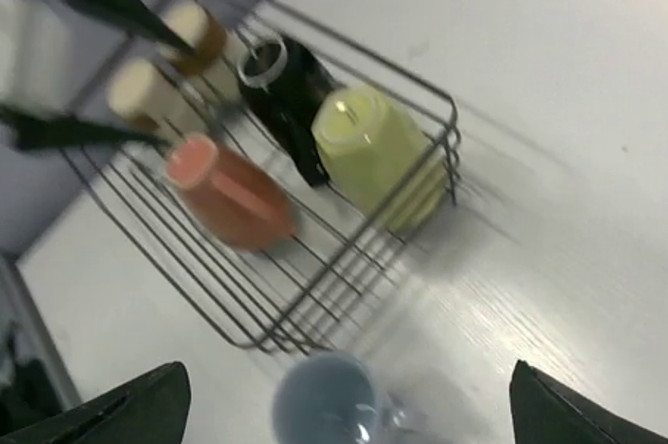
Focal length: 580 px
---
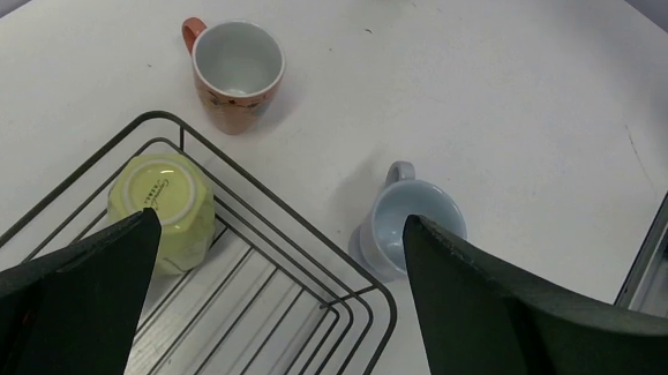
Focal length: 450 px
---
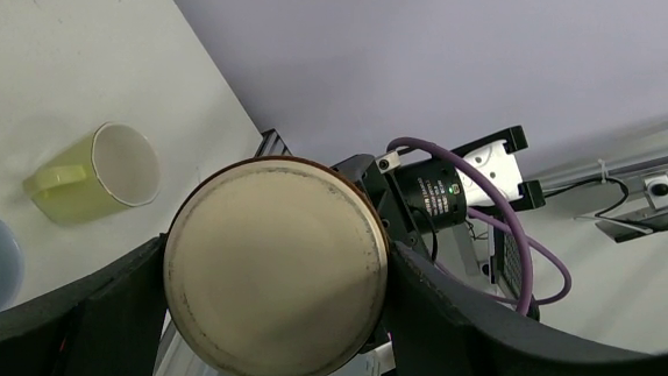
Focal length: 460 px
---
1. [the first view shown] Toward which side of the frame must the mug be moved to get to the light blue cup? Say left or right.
Right.
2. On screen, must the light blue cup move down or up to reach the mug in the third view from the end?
Up.
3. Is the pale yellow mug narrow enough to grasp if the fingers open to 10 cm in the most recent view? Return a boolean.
True
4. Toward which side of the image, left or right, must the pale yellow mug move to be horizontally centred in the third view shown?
Right.
